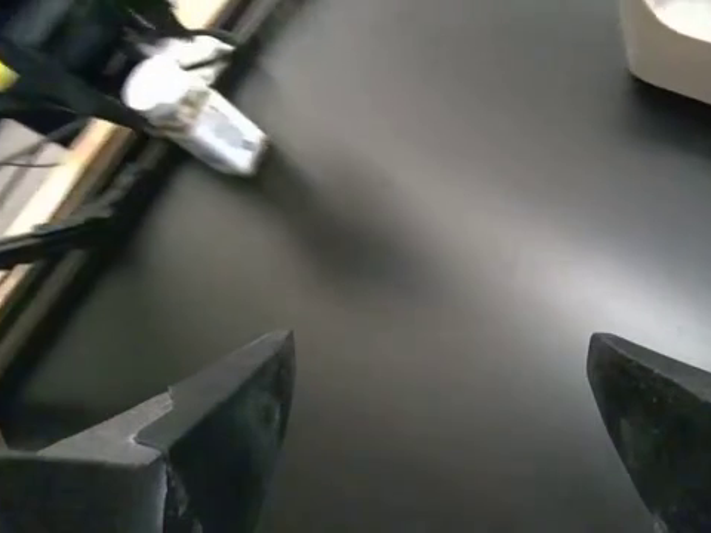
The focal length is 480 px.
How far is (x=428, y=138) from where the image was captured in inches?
14.85

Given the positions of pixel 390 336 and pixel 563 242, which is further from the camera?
pixel 390 336

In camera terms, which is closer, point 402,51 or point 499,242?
point 499,242

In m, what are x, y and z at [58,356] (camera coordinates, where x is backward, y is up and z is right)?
(-0.513, -0.092, -0.303)

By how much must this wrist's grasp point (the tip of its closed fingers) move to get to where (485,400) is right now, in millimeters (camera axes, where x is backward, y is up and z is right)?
(-183, -63, 61)

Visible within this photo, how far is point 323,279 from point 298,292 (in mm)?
24

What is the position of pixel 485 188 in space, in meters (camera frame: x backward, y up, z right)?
(-0.339, 0.055, 0.093)

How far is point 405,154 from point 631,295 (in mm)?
198

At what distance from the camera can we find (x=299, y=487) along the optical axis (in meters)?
0.332

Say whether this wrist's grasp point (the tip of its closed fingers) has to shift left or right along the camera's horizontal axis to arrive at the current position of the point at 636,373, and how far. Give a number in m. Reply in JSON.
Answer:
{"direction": "right", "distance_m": 0.032}

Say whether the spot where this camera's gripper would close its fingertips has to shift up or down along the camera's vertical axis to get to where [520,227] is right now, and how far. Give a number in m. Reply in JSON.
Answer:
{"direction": "up", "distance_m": 0.046}

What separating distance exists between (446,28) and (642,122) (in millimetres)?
188

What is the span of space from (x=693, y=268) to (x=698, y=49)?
0.390 ft

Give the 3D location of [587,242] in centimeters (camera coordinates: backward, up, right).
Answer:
(-29.2, 1.5, 14.6)

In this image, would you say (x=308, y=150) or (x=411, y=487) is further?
(x=308, y=150)

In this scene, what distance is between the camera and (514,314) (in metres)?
0.299

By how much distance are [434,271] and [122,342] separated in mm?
316

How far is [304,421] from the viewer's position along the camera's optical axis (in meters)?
0.348

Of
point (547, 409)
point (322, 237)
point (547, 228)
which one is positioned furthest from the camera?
point (322, 237)

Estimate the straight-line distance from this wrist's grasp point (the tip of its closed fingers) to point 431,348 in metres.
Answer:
0.216

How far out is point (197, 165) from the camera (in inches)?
19.97

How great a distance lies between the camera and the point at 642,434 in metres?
0.083

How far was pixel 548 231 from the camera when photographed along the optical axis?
30.6 cm

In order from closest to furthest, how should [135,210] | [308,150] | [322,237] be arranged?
1. [322,237]
2. [308,150]
3. [135,210]

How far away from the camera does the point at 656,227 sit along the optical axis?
0.900 ft

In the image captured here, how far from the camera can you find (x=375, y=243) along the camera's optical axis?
1.209ft

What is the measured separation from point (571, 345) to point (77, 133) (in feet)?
1.958
